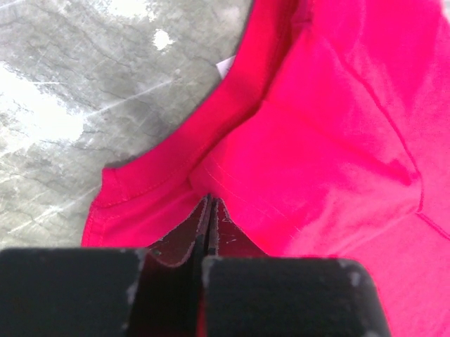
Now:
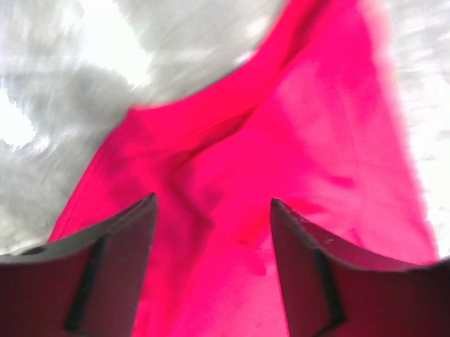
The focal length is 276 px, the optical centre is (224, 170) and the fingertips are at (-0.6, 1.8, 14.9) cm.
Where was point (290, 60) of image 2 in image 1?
[289, 47]
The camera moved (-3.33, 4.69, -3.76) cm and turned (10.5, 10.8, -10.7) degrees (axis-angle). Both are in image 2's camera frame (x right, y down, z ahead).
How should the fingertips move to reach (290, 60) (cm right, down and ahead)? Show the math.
Same point in image 1: (289, 47)
Lens distortion: small
Corrected for the turn = (289, 47) rotated by (-10.5, -10.8, 10.7) degrees = (249, 114)
Parallax in y = 114 - 60 = 54 px
Pixels from centre = 114 - 170 = -56 px
Depth = (focal length * move down - pixels from centre * move ahead) / parallax = (276 * 4.69 - (-56) * (-3.76)) / 54 = (1294.44 - 210.56) / 54 = 1083.88 / 54 = 20.1 cm
Right of the camera = (x - centre x) * depth / focal length = (290 - 224) * 20.1 / 276 = 4.8 cm
Down from the camera = (y - centre y) * depth / focal length = (60 - 170) * 20.1 / 276 = -8.0 cm
Offset = (right, down, depth) - fingertips = (4.8, -8.0, 20.1) - (-0.6, 1.8, 14.9) = (5.4, -9.8, 5.2) cm
Is that point where the fingertips would close? no
